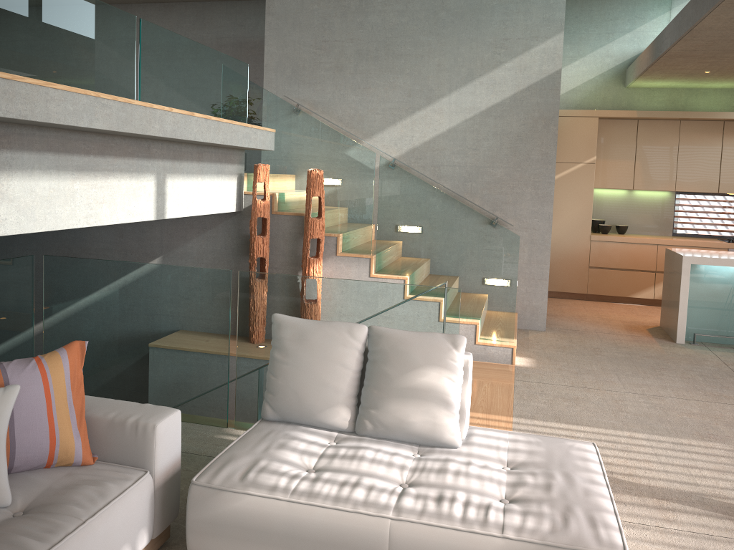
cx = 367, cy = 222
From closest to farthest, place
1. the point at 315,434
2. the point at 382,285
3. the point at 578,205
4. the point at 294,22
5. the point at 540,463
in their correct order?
1. the point at 540,463
2. the point at 315,434
3. the point at 382,285
4. the point at 294,22
5. the point at 578,205

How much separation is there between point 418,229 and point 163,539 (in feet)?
11.6

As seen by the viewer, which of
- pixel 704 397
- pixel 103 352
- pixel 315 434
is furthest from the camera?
pixel 704 397

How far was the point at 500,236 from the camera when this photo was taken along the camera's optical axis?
551 centimetres

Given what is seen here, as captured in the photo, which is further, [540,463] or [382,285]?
[382,285]

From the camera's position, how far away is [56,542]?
1.99 metres

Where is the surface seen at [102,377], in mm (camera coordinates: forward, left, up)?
(4074, 1699, -1004)

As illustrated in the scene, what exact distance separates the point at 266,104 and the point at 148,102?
215 cm

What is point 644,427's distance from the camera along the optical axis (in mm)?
4156

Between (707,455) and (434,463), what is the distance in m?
2.13

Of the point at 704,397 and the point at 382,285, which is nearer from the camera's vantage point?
the point at 382,285

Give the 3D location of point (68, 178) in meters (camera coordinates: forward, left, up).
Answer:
(3.65, 1.72, 0.25)

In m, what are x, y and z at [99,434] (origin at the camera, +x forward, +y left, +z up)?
(2.54, 1.07, -0.85)

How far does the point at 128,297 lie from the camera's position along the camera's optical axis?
3.99 metres

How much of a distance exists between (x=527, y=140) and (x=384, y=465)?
4779 millimetres

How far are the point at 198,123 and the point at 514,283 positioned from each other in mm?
2944

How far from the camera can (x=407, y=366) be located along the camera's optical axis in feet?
9.40

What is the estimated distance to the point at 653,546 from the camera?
9.14 feet

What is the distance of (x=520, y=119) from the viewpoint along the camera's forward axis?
6.69 metres

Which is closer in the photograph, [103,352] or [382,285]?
[382,285]

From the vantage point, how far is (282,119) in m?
5.92

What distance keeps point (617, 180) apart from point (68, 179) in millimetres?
7151

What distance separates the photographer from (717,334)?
651cm
